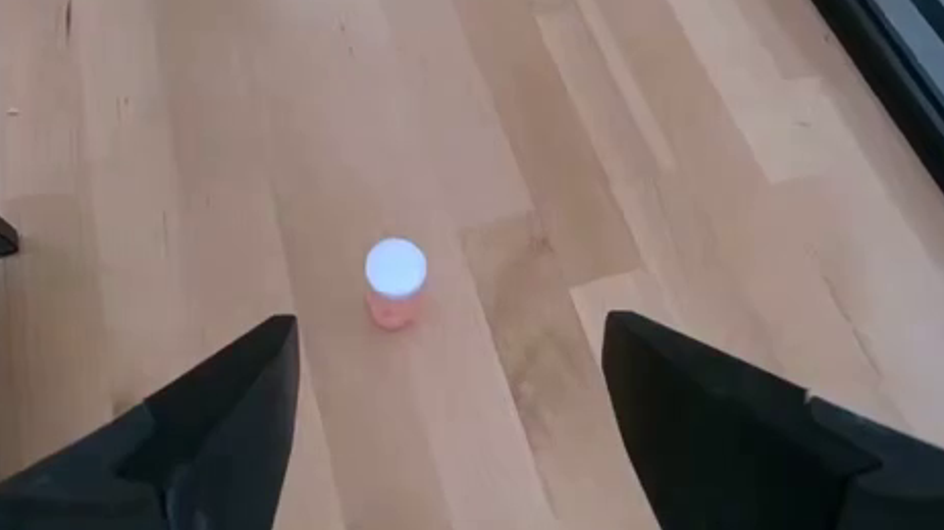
Input: Tell the distance of the fingers tips to the white cap. Answer in cm.
Output: 17.6
